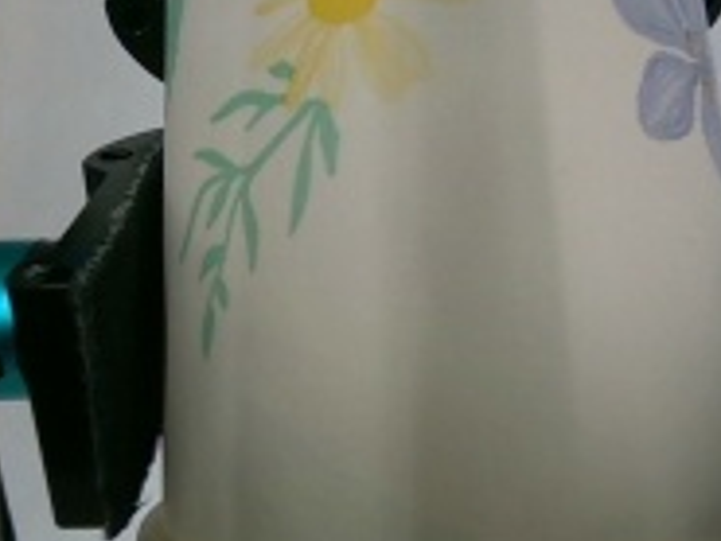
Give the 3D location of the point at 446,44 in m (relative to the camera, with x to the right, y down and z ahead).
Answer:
(0.006, -0.016, 0.059)

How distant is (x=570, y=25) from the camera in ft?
0.200

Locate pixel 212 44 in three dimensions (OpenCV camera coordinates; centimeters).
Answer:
(-1.2, -1.8, 6.6)

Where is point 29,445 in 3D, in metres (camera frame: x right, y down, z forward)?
(-0.078, 0.041, 0.202)

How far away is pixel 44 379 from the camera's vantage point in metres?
0.069

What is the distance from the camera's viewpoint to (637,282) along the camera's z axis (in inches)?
2.39

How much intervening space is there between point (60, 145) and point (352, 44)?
6.86 inches

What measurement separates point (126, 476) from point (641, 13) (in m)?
0.060

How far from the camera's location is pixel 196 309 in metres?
0.066

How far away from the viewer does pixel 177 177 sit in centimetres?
6.9

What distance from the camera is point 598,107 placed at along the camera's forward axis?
2.40 inches

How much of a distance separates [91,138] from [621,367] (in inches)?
7.23

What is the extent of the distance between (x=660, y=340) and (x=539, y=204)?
0.014 meters

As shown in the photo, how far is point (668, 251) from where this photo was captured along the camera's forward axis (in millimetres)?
62

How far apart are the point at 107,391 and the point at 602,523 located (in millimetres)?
41

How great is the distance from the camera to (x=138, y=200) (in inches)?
3.15

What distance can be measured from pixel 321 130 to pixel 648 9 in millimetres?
28

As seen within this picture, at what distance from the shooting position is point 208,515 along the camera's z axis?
0.065 metres
